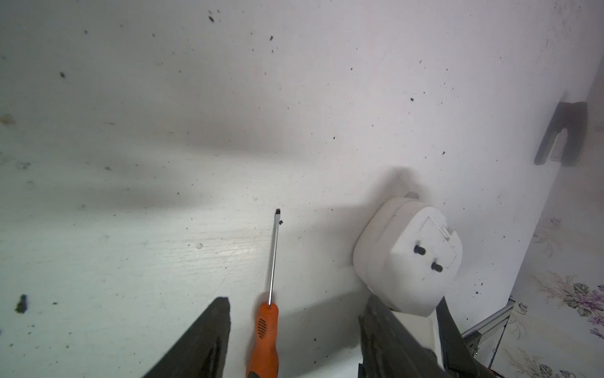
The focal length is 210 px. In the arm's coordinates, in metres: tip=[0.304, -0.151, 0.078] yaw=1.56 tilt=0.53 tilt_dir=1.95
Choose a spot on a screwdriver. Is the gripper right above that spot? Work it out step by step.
Screwdriver: pixel (263, 366)
Going straight down, the gripper lands at: (253, 236)
Gap right in the image ≈ -0.002 m
Gap up in the image ≈ -0.103 m
Image right, in the arm's axes = (cos(yaw), sin(yaw)) = (cos(1.56), sin(1.56)) = (0.011, 1.000)
Image up, in the arm's axes = (-sin(yaw), cos(yaw)) = (-1.000, 0.011)
Move = gap right × image right + gap up × image up = -0.002 × (0.011, 1.000) + (-0.103) × (-1.000, 0.011) = (0.103, -0.003) m
New position = tip + move = (0.304, -0.151) + (0.103, -0.003) = (0.407, -0.154) m
Distance to move = √(0.103² + (-0.003)²) = 0.103 m
Lined up (within 0.02 m)? 0.103 ≥ 0.02, so no
